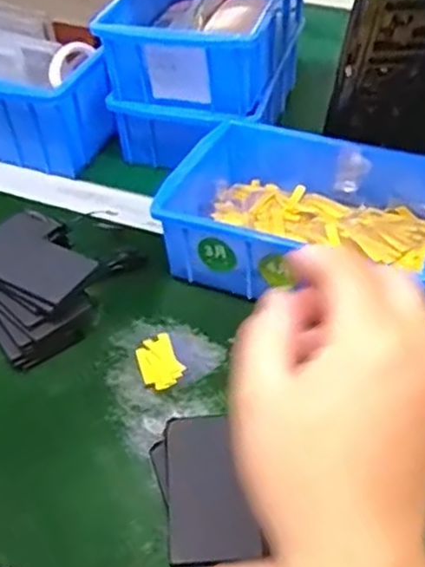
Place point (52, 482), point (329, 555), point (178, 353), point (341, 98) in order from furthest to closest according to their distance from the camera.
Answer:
1. point (341, 98)
2. point (178, 353)
3. point (52, 482)
4. point (329, 555)

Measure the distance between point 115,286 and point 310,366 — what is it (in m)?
0.314

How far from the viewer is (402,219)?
20.44 inches

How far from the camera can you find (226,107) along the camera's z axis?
22.53 inches

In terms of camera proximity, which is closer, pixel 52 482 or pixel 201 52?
pixel 52 482

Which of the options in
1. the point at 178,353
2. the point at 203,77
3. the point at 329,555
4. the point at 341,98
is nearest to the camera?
the point at 329,555

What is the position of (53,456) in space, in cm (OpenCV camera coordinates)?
(-9.7, 10.5, 40.7)

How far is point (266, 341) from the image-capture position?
24.3 centimetres

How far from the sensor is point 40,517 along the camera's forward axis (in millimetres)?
378

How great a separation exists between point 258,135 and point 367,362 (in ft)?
1.222

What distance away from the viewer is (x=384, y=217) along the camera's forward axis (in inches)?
20.52

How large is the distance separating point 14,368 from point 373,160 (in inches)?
11.84

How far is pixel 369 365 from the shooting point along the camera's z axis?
209mm

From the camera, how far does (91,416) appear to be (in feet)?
1.405

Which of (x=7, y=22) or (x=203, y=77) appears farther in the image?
(x=7, y=22)

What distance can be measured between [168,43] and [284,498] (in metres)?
0.422

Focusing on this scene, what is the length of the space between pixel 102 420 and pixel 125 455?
31 millimetres

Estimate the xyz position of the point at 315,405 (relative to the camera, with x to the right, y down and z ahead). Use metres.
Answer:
(0.032, 0.038, 0.211)

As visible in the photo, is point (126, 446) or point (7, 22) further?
point (7, 22)

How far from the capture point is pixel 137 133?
0.616 m

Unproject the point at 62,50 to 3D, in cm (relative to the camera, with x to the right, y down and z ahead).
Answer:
(-12.7, -19.5, 61.9)

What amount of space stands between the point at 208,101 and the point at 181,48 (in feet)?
0.148

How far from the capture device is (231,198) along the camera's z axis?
56.1 cm
